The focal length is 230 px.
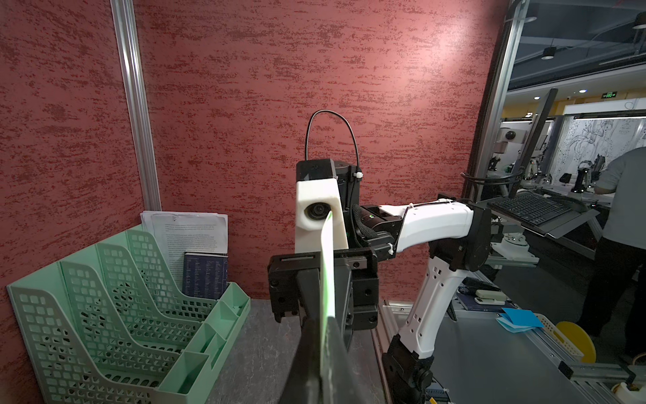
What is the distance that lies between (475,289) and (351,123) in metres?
0.77

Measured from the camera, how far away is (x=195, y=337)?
555 mm

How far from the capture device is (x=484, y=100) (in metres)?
0.66

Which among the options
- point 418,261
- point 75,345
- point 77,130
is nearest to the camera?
point 75,345

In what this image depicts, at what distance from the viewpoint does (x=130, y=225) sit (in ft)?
2.20

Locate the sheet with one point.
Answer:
[327, 272]

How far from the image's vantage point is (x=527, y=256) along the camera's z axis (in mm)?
1133

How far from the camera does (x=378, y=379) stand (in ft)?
1.89

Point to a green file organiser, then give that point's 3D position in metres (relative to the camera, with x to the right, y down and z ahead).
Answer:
(115, 315), at (-0.456, 0.239, 0.503)

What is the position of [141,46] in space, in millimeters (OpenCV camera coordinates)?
(-500, -402, 631)

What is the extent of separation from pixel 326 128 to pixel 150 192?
580 millimetres

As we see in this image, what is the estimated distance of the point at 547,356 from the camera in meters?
0.67

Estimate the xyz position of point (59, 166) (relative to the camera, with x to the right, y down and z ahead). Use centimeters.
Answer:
(-55.4, -6.7, 47.8)

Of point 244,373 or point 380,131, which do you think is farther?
point 380,131

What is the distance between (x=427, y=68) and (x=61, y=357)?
105.9 centimetres

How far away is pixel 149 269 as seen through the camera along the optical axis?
653mm

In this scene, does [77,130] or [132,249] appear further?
[132,249]

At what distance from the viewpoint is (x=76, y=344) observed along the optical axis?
429 mm

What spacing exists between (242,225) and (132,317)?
1.195 feet
